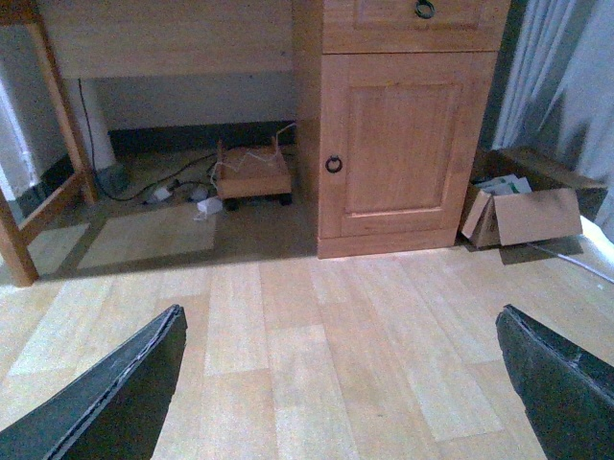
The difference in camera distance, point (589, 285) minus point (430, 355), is 17.8 cm.
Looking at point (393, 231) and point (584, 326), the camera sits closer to point (584, 326).
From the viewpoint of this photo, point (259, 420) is 66.3 cm away.
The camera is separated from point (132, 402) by 7.6 cm.
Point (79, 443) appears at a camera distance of 6.1 cm.
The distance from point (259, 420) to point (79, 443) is 67.0 cm.
